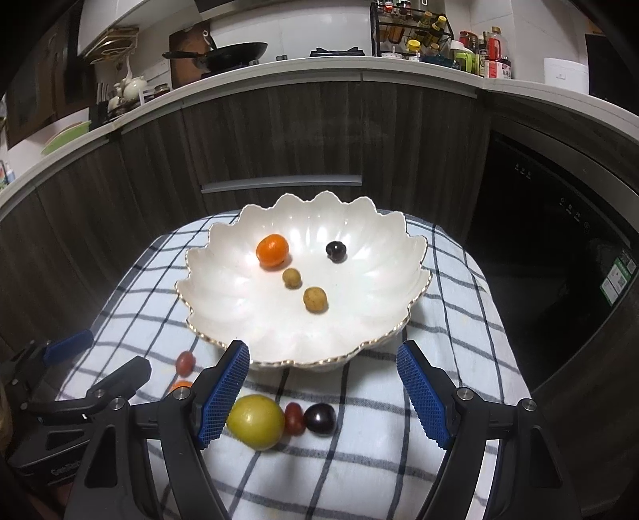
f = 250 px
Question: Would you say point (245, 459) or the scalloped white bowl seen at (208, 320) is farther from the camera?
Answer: The scalloped white bowl seen at (208, 320)

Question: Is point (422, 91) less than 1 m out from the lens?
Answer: Yes

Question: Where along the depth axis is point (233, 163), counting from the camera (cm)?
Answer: Approximately 72.4 cm

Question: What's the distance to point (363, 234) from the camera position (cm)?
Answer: Approximately 33.9 cm

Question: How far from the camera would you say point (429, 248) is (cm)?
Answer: Approximately 34.7 cm

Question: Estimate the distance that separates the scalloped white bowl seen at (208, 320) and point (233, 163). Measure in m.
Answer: Approximately 0.675 m

